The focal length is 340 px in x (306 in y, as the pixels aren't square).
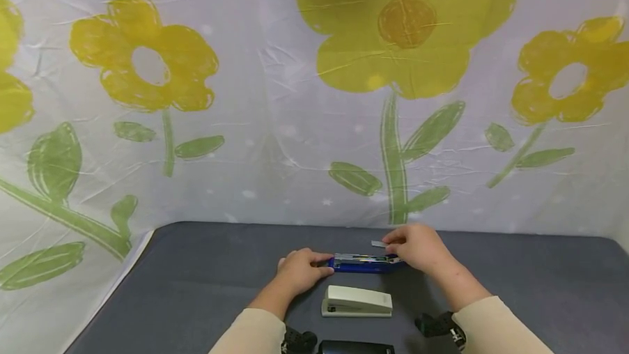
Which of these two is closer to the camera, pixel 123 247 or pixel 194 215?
pixel 123 247

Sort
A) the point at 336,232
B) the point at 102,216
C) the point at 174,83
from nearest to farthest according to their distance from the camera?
the point at 174,83 < the point at 102,216 < the point at 336,232

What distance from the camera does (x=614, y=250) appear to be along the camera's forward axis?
657 millimetres

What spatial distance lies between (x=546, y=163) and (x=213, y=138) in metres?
0.601

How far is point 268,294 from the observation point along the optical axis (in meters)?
0.502

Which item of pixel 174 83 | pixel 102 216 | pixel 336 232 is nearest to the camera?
pixel 174 83

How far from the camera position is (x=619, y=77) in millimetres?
469

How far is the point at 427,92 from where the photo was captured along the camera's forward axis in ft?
1.651

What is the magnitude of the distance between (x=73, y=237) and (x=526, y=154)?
74.8cm

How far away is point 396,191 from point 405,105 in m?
0.212

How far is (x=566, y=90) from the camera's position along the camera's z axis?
488 millimetres

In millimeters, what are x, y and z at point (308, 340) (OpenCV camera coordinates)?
(-8, 266, 490)

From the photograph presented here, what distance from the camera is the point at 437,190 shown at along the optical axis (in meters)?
0.655

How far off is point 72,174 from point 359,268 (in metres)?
0.500

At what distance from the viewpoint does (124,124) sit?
0.563 metres

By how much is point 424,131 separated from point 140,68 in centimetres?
44.7

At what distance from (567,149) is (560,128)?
57 mm

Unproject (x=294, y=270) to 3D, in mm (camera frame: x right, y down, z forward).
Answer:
(-33, 174, 563)

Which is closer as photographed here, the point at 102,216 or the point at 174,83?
the point at 174,83

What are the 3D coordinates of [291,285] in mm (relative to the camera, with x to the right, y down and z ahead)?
(-36, 190, 530)

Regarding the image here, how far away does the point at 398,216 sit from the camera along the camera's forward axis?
0.716 metres

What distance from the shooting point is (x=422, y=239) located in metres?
0.507
